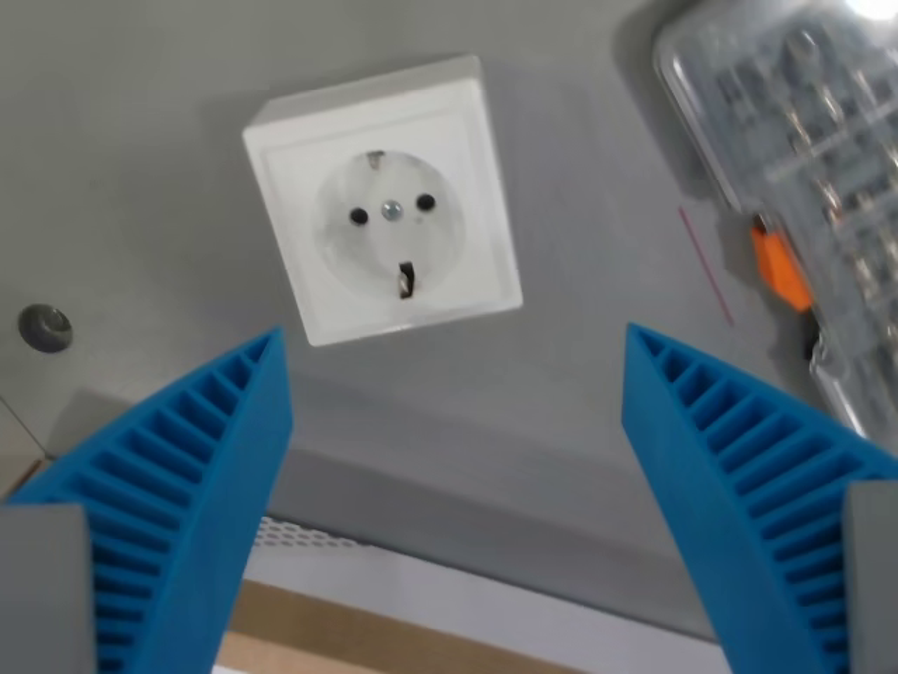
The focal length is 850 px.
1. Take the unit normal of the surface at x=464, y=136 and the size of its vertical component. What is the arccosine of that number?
13 degrees.
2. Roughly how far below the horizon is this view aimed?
66 degrees.
